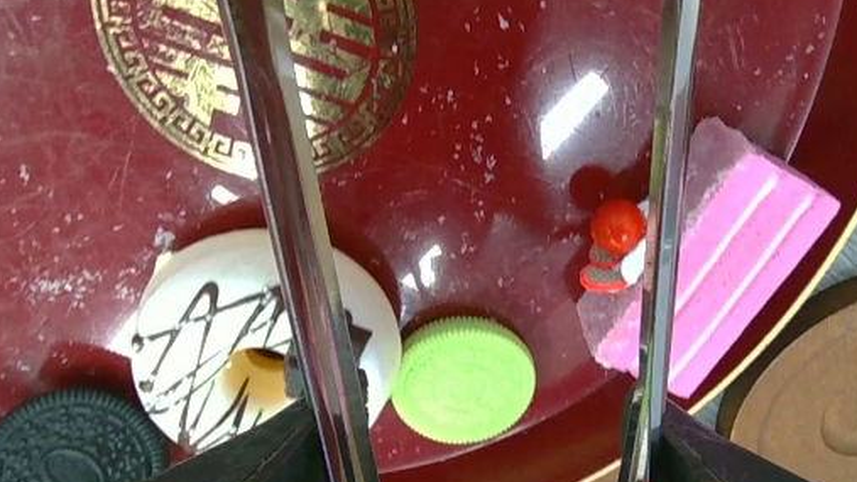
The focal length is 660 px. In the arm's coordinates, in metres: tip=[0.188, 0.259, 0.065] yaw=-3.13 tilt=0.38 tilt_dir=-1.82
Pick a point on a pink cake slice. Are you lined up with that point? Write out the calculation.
Pink cake slice: at (739, 249)
Spot straight below the gripper: (475, 297)
Gap right in the image ≈ 0.063 m
Gap up in the image ≈ 0.024 m
Image right, in the arm's axes = (cos(yaw), sin(yaw)) = (cos(-3.13), sin(-3.13)) = (-1.000, -0.012)
Image up, in the arm's axes = (-sin(yaw), cos(yaw)) = (0.012, -1.000)
Move = gap right · image right + gap up · image up = 0.063 · (-1.000, -0.012) + 0.024 · (0.012, -1.000) = (-0.063, -0.025) m
Goal = tip + move = (0.188, 0.259) + (-0.063, -0.025) = (0.125, 0.234) m
Distance to move = √((-0.063)² + (-0.025)²) = 0.068 m
Lined up (within 0.02 m)? 0.068 ≥ 0.02, so no
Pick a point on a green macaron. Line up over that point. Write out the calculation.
Green macaron: at (463, 379)
Spot straight below the gripper: (475, 297)
Gap right in the image ≈ -0.004 m
Gap up in the image ≈ -0.024 m
Image right, in the arm's axes = (cos(yaw), sin(yaw)) = (cos(-3.13), sin(-3.13)) = (-1.000, -0.012)
Image up, in the arm's axes = (-sin(yaw), cos(yaw)) = (0.012, -1.000)
Move = gap right · image right + gap up · image up = -0.004 · (-1.000, -0.012) + (-0.024) · (0.012, -1.000) = (0.004, 0.024) m
Goal = tip + move = (0.188, 0.259) + (0.004, 0.024) = (0.192, 0.283) m
Distance to move = √(0.004² + 0.024²) = 0.024 m
Lined up to begin with (within 0.02 m)? 0.024 ≥ 0.02, so no
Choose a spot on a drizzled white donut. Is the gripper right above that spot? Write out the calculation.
Drizzled white donut: at (213, 342)
Spot straight below the gripper: (475, 297)
Gap right in the image ≈ -0.063 m
Gap up in the image ≈ 0.008 m (measured parallel to the ground, though from here the point appears below the landing spot)
Image right, in the arm's axes = (cos(yaw), sin(yaw)) = (cos(-3.13), sin(-3.13)) = (-1.000, -0.012)
Image up, in the arm's axes = (-sin(yaw), cos(yaw)) = (0.012, -1.000)
Move = gap right · image right + gap up · image up = -0.063 · (-1.000, -0.012) + 0.008 · (0.012, -1.000) = (0.063, -0.007) m
Goal = tip + move = (0.188, 0.259) + (0.063, -0.007) = (0.251, 0.252) m
Distance to move = √(0.063² + (-0.007)²) = 0.063 m
Lined up (within 0.02 m)? 0.063 ≥ 0.02, so no
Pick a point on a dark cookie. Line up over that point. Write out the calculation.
Dark cookie: at (65, 452)
Spot straight below the gripper: (475, 297)
Gap right in the image ≈ -0.112 m
Gap up in the image ≈ -0.030 m
Image right, in the arm's axes = (cos(yaw), sin(yaw)) = (cos(-3.13), sin(-3.13)) = (-1.000, -0.012)
Image up, in the arm's axes = (-sin(yaw), cos(yaw)) = (0.012, -1.000)
Move = gap right · image right + gap up · image up = -0.112 · (-1.000, -0.012) + (-0.030) · (0.012, -1.000) = (0.112, 0.031) m
Goal = tip + move = (0.188, 0.259) + (0.112, 0.031) = (0.300, 0.290) m
Distance to move = √(0.112² + 0.031²) = 0.116 m
Lined up to begin with (within 0.02 m)? 0.116 ≥ 0.02, so no
